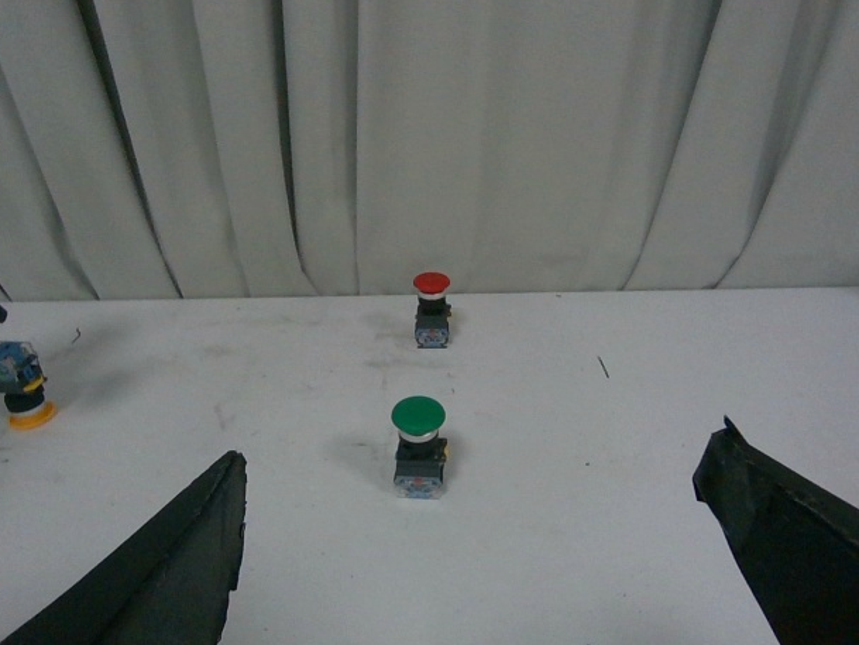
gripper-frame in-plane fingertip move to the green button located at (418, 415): Left by 0.2 cm, down by 19.2 cm.
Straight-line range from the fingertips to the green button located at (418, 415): 31.3 cm.
